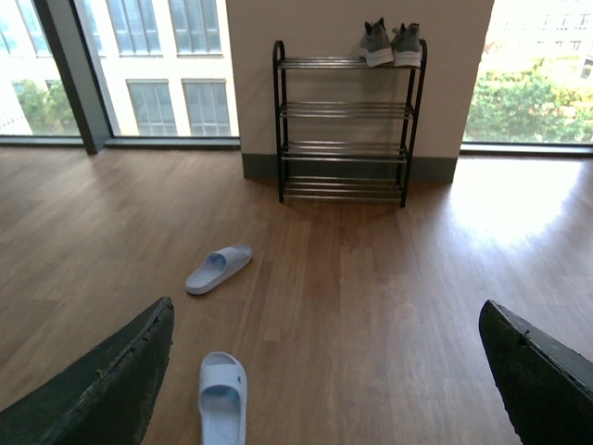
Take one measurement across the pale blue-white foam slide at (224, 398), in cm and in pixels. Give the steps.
Actual size ≈ 8.9 cm
Edge pixels: (198, 398), (246, 398)
Size in the image = 246 − 198 = 48 px
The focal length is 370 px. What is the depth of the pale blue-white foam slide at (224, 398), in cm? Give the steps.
Distance from the camera = focal length × actual size ÷ size in the image = 370 × 8.9 ÷ 48 = 68.6 cm
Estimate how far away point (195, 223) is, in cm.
130.7
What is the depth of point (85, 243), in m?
1.200
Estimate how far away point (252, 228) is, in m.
1.287
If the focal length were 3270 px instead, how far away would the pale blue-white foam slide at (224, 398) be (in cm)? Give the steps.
Distance from the camera = focal length × actual size ÷ size in the image = 3270 × 8.9 ÷ 48 = 606.3 cm
